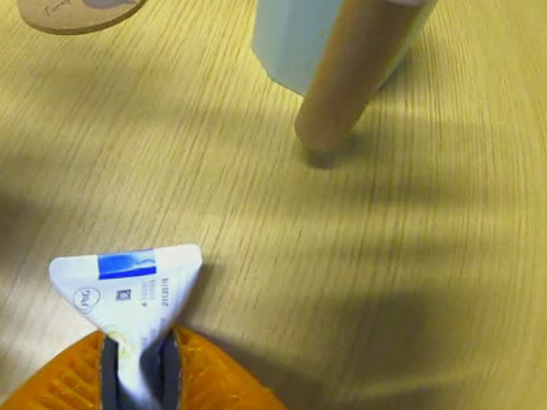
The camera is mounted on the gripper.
Find the distance between the spot at pixel column 401, row 359 and the camera. I need it in inches.
=> 6.2 inches
The spot at pixel column 129, row 258 is it farther from camera than the spot at pixel column 70, row 27?
=> no
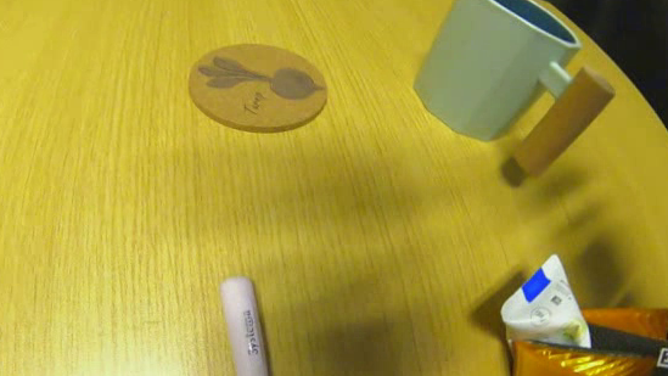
Find the distance between the spot at pixel column 287, row 125 and the camera. I need it in inches.
=> 8.4 inches
The spot at pixel column 61, row 119 is it farther from camera than the spot at pixel column 65, row 197?
=> yes
